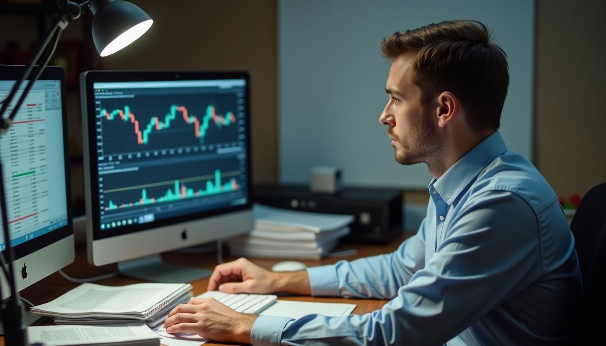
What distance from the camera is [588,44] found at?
6.75ft

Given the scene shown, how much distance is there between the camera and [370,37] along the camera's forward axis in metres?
2.31

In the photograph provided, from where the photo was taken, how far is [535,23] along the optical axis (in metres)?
2.11

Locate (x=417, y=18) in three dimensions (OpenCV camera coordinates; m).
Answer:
(0.42, -0.57, 2.24)

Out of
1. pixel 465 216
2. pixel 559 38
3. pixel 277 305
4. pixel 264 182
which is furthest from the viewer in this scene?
pixel 264 182

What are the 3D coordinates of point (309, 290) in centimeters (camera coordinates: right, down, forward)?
(2, 30, 154)

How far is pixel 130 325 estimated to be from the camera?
1.26 meters

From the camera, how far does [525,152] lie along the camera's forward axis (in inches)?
84.6

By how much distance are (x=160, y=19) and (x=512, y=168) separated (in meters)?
1.86

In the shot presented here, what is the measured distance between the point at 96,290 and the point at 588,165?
1.65 metres

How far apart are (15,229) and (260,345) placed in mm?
563

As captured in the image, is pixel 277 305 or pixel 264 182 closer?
pixel 277 305

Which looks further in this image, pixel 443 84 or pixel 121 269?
pixel 121 269

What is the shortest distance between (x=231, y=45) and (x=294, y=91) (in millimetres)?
356

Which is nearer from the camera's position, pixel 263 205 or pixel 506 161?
pixel 506 161

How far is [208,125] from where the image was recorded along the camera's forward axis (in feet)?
5.82

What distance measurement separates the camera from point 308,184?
246 cm

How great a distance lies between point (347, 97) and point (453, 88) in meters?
1.13

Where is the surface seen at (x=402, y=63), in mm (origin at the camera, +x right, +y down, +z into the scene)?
(222, -243, 1350)

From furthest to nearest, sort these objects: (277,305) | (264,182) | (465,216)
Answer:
1. (264,182)
2. (277,305)
3. (465,216)

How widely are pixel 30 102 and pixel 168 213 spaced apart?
51 centimetres

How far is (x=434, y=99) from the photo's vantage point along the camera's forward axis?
128 centimetres

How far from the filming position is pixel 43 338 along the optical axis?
1.14m
